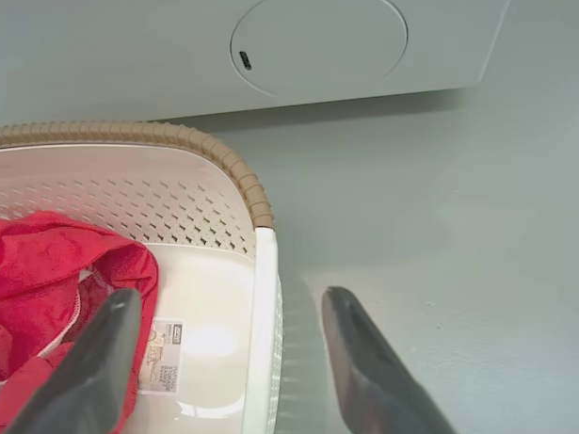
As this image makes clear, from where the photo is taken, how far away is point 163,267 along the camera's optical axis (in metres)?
0.276

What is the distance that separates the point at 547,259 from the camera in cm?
25.7

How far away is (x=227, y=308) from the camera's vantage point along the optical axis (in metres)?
0.265

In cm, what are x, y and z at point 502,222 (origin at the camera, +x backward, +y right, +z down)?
(-27.1, 11.8, 0.4)

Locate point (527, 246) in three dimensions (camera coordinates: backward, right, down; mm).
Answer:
(-262, 129, 17)

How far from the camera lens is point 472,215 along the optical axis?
278mm

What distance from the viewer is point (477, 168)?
0.287 metres

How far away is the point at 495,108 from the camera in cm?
29.7

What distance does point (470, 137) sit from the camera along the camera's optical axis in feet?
0.971

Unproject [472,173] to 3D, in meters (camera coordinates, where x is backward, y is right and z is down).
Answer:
(-0.287, 0.106, -0.024)

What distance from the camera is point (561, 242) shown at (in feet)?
0.848

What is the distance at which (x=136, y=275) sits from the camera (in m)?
0.265
